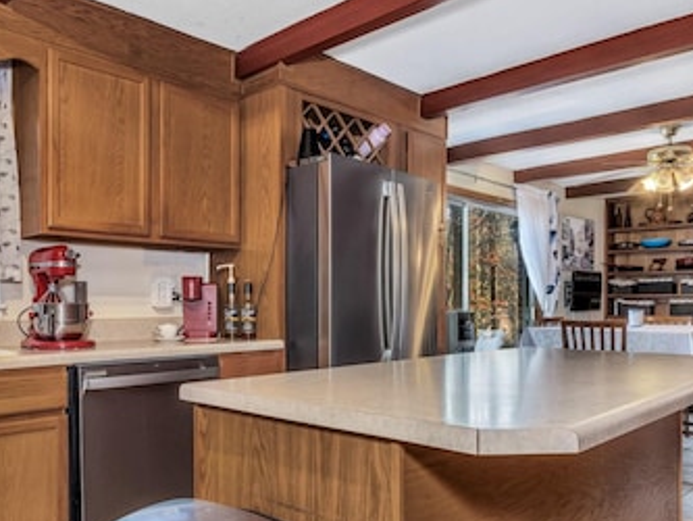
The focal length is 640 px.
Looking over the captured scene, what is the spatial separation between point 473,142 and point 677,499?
12.0 feet

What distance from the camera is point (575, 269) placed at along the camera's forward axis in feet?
22.8

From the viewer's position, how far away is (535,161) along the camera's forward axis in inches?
241

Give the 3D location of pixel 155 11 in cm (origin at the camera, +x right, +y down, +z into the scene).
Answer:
(-86, -111, 300)

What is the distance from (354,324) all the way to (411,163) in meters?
1.33

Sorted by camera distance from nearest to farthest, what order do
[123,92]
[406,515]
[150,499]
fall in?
[406,515]
[150,499]
[123,92]

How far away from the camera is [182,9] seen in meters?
2.98

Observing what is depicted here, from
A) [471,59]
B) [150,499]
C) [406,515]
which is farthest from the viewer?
[471,59]

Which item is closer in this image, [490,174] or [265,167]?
[265,167]

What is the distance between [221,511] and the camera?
4.07ft

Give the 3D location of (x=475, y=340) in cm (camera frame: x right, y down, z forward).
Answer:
(104, 66, 512)

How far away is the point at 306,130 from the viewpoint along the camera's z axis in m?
3.44

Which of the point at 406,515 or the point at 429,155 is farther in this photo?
the point at 429,155

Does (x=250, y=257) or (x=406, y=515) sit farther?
(x=250, y=257)

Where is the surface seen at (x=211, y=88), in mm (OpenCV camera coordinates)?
(-684, -852, 3323)

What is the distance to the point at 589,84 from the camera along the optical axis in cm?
402

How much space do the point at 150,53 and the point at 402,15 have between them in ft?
3.88

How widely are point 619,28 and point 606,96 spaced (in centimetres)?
112

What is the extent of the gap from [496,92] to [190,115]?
69.3 inches

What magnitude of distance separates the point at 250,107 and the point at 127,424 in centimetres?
177

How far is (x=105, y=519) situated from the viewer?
2.30 m

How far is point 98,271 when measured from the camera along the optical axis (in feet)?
9.98

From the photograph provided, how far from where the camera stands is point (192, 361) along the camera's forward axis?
263 cm
